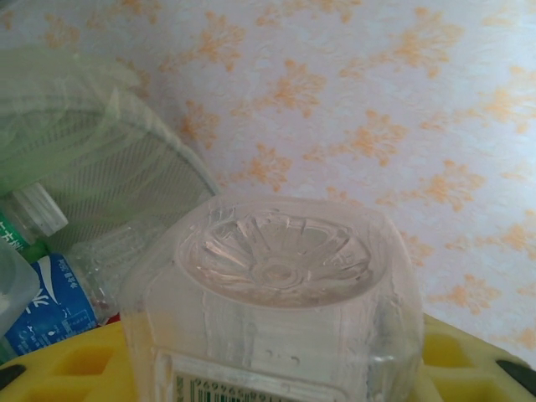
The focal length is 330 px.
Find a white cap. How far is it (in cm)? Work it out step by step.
Location: (36, 201)
Endpoints: (25, 187), (58, 230)
Size in pixels = √((58 − 25)² + (230 − 187)²) = 54 px
Actual size ≈ 3.8 cm
Distance = focal length × actual size ÷ size in pixels = 330 × 3.8 ÷ 54 = 23.2 cm
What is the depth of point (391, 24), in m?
0.290
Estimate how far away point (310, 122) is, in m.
0.348
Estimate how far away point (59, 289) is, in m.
0.215
